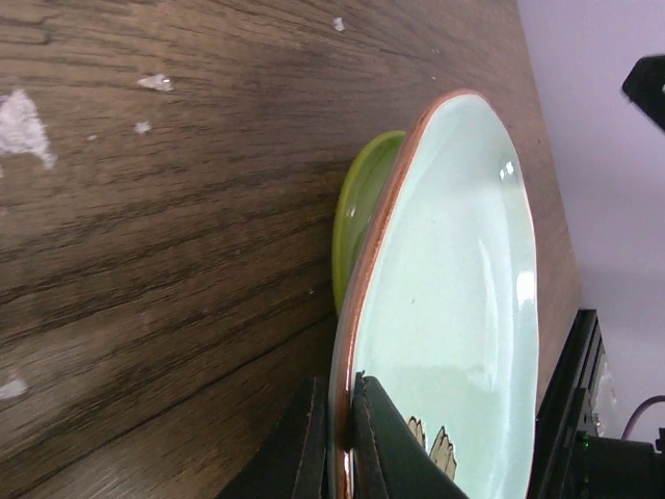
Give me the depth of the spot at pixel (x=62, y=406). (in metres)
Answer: 0.093 m.
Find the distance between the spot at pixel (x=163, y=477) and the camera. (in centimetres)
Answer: Around 10.8 cm.
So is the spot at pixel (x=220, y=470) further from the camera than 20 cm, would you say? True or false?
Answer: false
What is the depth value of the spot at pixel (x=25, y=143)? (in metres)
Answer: About 0.095 m.
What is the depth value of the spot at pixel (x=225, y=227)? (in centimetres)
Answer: Looks like 13.5 cm.
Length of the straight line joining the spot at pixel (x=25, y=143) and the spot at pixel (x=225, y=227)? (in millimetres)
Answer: Approximately 57 mm.
